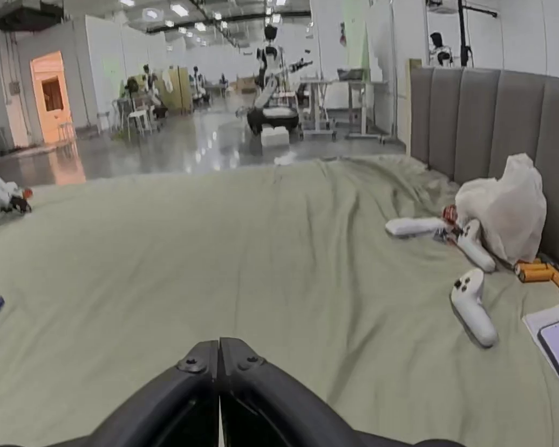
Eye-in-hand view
> In this image, which is closer: the point at (184, 152) or the point at (2, 422)?
Options: the point at (2, 422) | the point at (184, 152)
the point at (2, 422)
> If you stretched a string from the point at (229, 328) straight to the point at (470, 343), how long would it be?
Options: 31 inches | 21 inches | 9 inches | 14 inches
14 inches
> distance from the point at (173, 87) to the point at (7, 269)?
Options: 1008 inches | 286 inches | 537 inches | 153 inches
286 inches
> The point at (7, 269) vs the point at (173, 87): is the first one nearer the camera?
Options: Yes | No
Yes
> From the camera's viewpoint, is the point at (229, 328) closer in than the point at (272, 110)?
Options: No | Yes
Yes
> Q: distance between the point at (2, 422) and the point at (184, 152)?
Options: 72 inches | 148 inches
148 inches
> What distance is the point at (470, 343) from the camera at?
Options: 5 inches | 8 inches | 14 inches | 24 inches
14 inches
